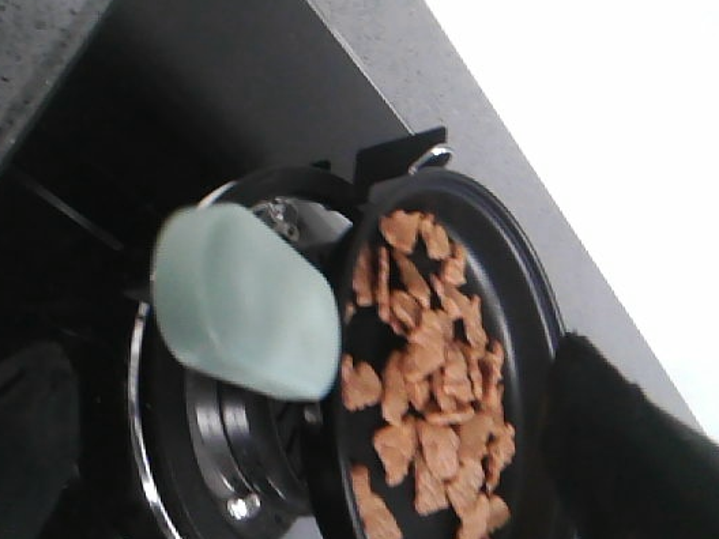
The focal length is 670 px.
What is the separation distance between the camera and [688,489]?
0.075 m

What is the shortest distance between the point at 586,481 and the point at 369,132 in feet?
0.943

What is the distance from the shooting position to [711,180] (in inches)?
20.00

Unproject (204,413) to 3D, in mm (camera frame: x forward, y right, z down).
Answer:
(237, -55, 51)

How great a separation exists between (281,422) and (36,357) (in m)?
0.155

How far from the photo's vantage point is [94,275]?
22.3 centimetres

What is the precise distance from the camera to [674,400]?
2.573ft

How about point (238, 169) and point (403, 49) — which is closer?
point (238, 169)

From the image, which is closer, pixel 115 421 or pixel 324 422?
pixel 324 422

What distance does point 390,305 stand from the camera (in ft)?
0.783

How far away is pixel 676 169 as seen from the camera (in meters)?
0.508

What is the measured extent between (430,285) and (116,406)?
0.414 feet

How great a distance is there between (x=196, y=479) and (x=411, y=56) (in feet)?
0.946

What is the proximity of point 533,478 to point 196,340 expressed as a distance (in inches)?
8.71

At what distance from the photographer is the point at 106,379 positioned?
0.222 m

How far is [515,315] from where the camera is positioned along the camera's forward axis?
0.310m

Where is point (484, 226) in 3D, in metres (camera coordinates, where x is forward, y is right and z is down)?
(0.289, 0.053, -0.018)

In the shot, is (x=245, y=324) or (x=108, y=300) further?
(x=108, y=300)

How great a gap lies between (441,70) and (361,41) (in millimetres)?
88

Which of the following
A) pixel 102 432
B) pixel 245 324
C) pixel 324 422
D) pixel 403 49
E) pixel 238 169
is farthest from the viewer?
pixel 403 49

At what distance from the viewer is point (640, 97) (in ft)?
1.505

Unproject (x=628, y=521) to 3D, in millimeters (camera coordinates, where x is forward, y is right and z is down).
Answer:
(84, 33, 31)

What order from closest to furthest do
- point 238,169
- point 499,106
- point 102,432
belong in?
point 102,432, point 238,169, point 499,106
